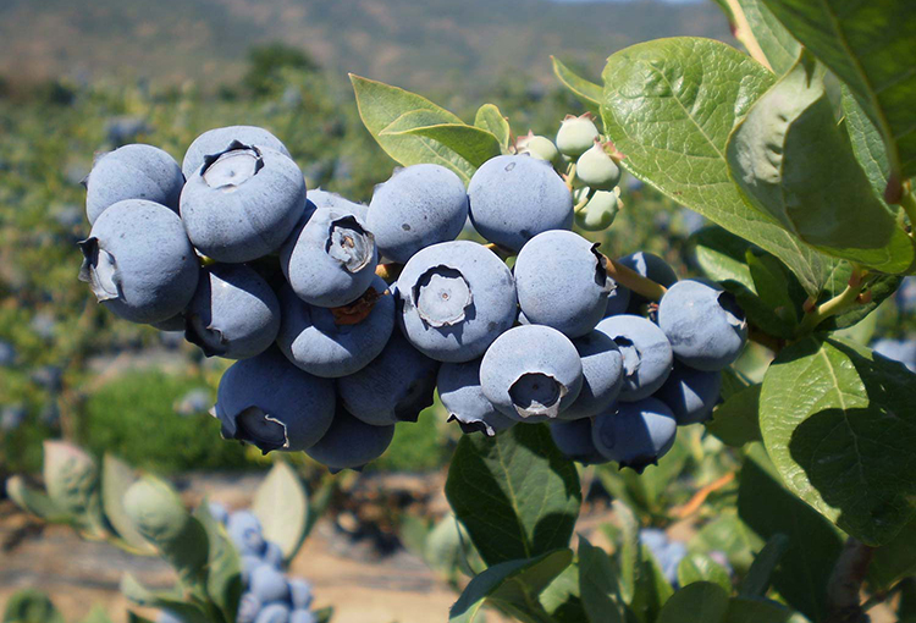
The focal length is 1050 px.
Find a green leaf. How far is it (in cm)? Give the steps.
Location: (694, 134)
Edges: (635, 47), (811, 293)
Span in the image = sqrt((811 - 635)**2 + (293 - 47)**2) = 302 px
True span ~ 4.7 cm
Depth = focal length * true span / span in the image = 1050 * 4.7 / 302 = 16.3 cm
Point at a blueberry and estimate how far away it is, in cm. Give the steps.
Location: (242, 203)
Edges: (189, 237), (297, 166)
Span in the image = sqrt((297 - 189)**2 + (237 - 166)**2) = 129 px
True span ~ 1.7 cm
Depth = focal length * true span / span in the image = 1050 * 1.7 / 129 = 13.8 cm
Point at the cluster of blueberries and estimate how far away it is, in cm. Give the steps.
Location: (431, 298)
Edges: (89, 240), (734, 357)
Span in the image = sqrt((734 - 89)**2 + (357 - 240)**2) = 656 px
True span ~ 9.2 cm
Depth = focal length * true span / span in the image = 1050 * 9.2 / 656 = 14.7 cm
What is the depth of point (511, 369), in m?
0.141
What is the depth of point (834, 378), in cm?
16.6
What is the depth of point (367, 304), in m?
0.145
